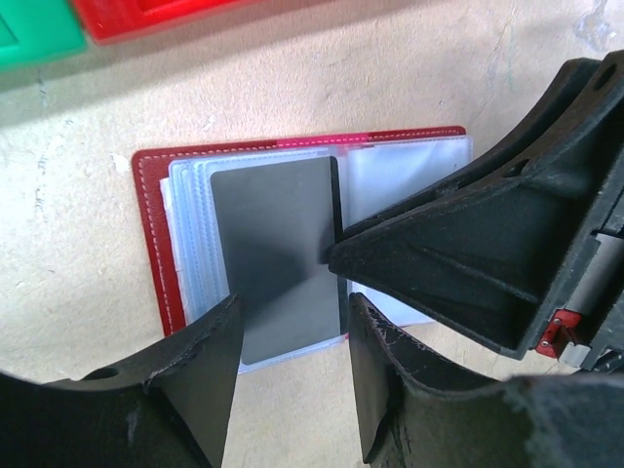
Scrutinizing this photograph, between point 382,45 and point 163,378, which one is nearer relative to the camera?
point 163,378

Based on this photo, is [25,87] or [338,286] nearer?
[25,87]

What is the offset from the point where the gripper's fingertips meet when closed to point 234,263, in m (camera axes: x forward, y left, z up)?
(0.007, 0.025, 0.014)

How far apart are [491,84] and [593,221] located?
0.395 ft

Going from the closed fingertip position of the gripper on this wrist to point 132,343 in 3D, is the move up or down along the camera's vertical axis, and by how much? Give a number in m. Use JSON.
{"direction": "down", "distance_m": 0.020}

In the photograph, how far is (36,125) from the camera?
131 millimetres

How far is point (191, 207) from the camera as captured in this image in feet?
0.471

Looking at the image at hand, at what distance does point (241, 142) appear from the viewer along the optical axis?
0.159 m

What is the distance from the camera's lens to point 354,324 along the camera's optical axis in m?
0.123

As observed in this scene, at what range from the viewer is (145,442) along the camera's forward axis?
57 mm

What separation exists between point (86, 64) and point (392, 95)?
0.420 ft

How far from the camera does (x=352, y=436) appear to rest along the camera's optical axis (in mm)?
222

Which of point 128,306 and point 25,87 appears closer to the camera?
point 25,87

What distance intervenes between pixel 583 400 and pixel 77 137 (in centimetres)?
15.9

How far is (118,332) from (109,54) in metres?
0.108

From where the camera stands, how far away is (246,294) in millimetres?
160

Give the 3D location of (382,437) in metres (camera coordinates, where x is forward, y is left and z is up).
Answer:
(0.076, -0.013, -0.040)

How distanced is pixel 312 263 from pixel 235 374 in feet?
0.202

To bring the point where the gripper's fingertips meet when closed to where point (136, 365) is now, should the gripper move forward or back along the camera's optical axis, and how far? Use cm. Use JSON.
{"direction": "back", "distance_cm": 7.0}

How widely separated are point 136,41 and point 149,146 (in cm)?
3.7

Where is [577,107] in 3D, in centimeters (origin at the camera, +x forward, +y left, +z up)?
(11.3, -7.9, 3.9)

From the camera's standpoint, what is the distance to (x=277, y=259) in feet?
0.529

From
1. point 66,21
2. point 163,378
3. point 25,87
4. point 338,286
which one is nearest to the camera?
point 163,378

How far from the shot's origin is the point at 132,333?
6.27 inches

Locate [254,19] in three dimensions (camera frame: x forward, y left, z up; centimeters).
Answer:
(15.0, 2.5, 8.7)

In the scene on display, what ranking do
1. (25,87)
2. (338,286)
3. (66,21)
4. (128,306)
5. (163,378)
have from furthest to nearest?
(338,286) > (128,306) > (25,87) > (66,21) > (163,378)

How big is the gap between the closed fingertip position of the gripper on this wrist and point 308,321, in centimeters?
3.0
